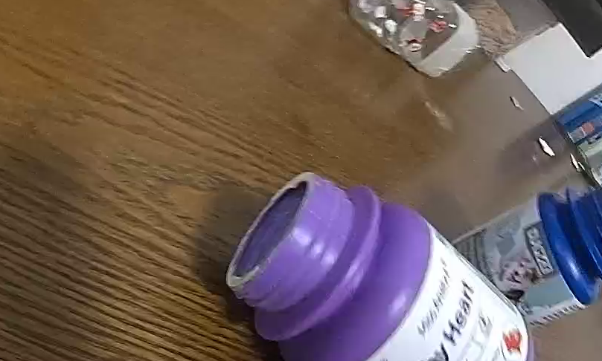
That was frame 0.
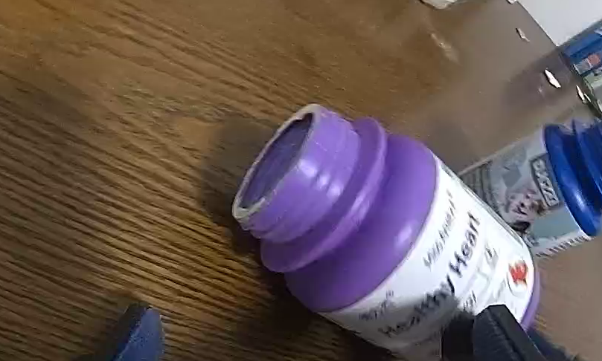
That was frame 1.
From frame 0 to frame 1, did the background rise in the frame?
yes
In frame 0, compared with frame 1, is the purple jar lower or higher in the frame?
lower
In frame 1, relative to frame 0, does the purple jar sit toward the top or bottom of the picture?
top
